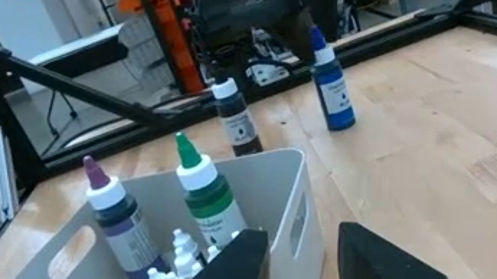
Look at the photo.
The lateral offset of the green bottle near <209, 202> from the gripper fingertips is 46 mm to the left.
Horizontally, the blue bottle near <329, 71> is offset from the gripper to the right.
The left/right gap between the gripper fingers and the purple-top bottle near <117, 213> measures 119 mm to the left.
In camera coordinates, the blue bottle near <329, 71> has a depth of 512 mm.
The forward offset of the purple-top bottle near <117, 213> from the gripper's fingertips along the tool axis is 225 mm.
